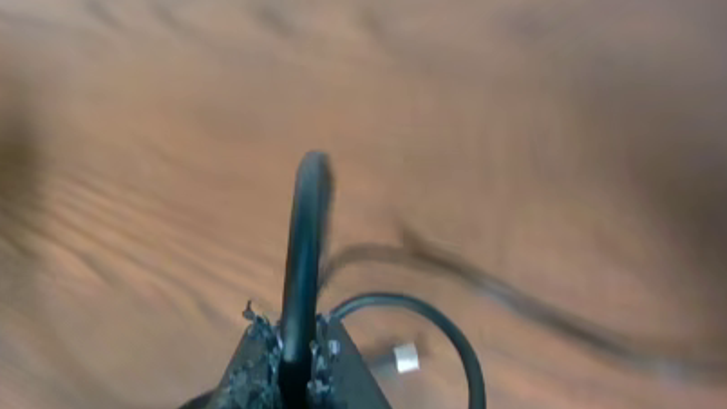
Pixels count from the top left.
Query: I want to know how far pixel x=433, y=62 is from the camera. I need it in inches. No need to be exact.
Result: 17 inches
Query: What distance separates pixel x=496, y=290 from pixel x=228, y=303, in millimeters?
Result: 169 millimeters
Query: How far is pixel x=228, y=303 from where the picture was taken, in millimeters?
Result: 388 millimeters
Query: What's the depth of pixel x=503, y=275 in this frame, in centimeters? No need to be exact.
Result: 36 centimeters
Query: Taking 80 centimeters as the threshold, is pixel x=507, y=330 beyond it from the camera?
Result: no
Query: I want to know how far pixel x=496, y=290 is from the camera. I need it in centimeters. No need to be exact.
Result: 35 centimeters
